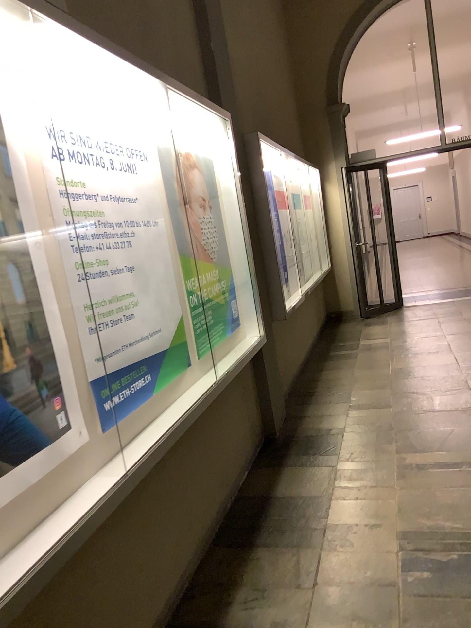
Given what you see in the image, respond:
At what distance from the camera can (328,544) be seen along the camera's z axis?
7.77 feet

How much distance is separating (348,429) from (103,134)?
2.59 metres

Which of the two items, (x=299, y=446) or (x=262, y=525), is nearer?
(x=262, y=525)

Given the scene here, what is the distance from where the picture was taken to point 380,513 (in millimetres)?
2549

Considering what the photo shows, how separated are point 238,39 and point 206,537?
3.96m

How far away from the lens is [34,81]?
5.09 feet

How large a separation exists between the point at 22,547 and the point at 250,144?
363 centimetres

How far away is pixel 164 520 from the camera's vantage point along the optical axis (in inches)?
84.6

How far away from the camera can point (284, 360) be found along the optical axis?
4223mm

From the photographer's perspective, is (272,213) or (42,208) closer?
(42,208)

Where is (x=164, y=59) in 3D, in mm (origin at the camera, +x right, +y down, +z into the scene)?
(-372, -1319, 2768)

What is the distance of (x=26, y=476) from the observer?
4.40 feet

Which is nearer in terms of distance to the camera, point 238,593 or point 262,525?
point 238,593

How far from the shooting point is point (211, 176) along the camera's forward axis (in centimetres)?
318

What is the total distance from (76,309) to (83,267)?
0.52 ft

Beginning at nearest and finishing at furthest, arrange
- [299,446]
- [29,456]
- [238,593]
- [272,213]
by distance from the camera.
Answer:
1. [29,456]
2. [238,593]
3. [299,446]
4. [272,213]

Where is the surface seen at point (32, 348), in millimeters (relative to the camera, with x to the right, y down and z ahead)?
(-558, 114, 1435)

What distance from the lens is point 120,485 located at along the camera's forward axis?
1574 mm

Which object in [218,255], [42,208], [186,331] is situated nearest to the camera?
[42,208]

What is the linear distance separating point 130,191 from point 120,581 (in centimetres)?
146

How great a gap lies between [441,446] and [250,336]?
1.34m

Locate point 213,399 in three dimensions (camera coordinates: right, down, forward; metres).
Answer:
(-0.12, 0.51, 2.86)

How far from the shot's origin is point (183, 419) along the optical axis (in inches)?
83.1
